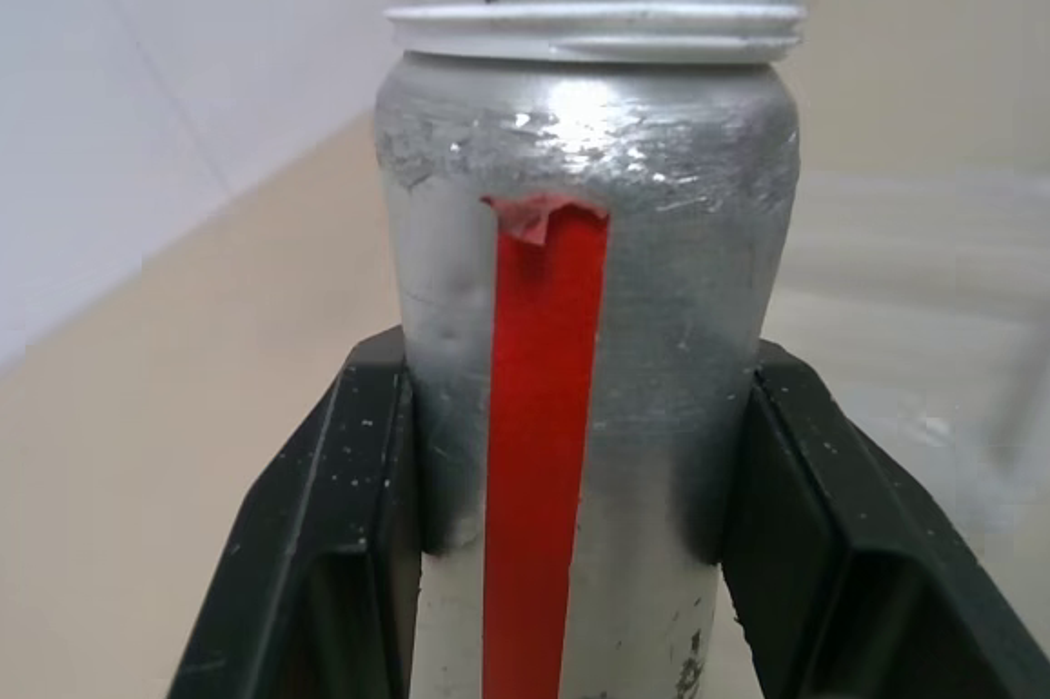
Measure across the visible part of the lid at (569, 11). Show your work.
Actual size: about 3.7 cm
Opposite edges: (387, 8), (803, 16)
Size in the image = sqrt((803 - 387)^2 + (16 - 8)^2) = 416 px
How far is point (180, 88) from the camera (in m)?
0.566
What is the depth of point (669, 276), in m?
0.062
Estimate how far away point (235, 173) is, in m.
0.605
